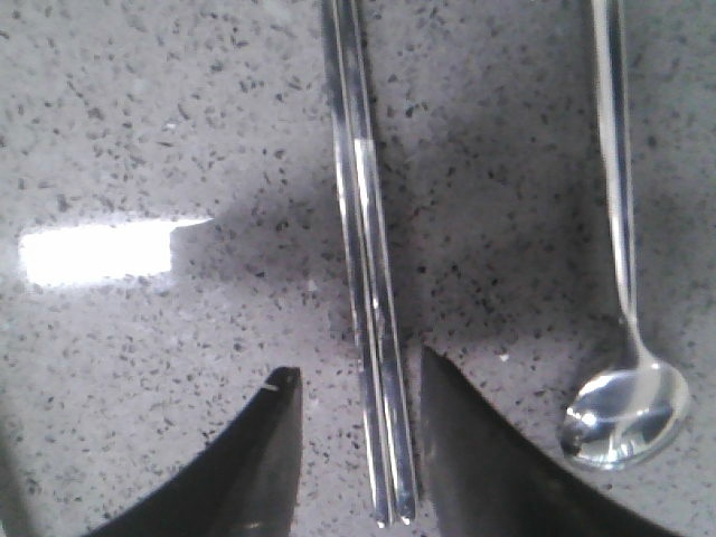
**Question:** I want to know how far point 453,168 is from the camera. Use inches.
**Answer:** Somewhere near 5.6 in.

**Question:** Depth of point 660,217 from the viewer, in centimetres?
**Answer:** Approximately 14.9 cm.

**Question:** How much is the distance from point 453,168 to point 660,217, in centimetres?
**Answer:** Best guess: 5.8 cm.

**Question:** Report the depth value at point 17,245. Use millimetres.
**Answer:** About 144 mm.

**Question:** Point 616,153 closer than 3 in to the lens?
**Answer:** No

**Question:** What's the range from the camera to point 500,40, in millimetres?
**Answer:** 135 mm.

